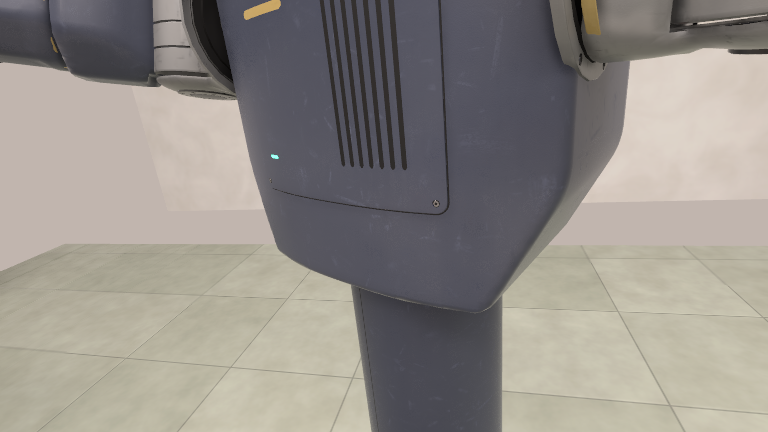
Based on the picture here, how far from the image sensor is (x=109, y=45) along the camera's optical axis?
0.377 m

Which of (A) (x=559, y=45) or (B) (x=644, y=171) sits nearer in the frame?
(A) (x=559, y=45)

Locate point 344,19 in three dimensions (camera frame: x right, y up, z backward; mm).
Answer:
(-23, 114, -231)

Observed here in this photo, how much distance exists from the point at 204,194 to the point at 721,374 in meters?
4.363

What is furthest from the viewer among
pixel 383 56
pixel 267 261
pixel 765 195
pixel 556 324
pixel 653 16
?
pixel 765 195

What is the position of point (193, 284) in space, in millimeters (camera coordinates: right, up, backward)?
(-1296, -466, -2726)

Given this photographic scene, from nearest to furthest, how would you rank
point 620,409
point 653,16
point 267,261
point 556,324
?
point 653,16 < point 620,409 < point 556,324 < point 267,261

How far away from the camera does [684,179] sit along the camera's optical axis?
3.251m

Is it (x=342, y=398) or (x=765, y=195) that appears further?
(x=765, y=195)

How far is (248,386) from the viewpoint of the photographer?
5.716 feet

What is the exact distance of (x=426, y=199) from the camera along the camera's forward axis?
0.798 feet

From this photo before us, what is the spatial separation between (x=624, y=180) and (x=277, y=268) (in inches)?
113.87

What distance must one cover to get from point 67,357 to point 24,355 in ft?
0.908

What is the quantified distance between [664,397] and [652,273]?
40.01 inches

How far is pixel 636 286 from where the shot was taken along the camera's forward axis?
2183 mm

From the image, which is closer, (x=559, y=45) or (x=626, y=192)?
(x=559, y=45)

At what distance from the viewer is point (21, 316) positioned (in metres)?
2.535

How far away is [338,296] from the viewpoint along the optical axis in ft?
7.839

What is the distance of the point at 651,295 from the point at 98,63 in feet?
8.043

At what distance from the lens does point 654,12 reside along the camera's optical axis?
174 mm

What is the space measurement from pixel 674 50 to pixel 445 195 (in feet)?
0.420

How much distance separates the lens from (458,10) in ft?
0.660

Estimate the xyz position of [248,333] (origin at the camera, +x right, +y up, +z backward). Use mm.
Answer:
(-716, -621, -2119)
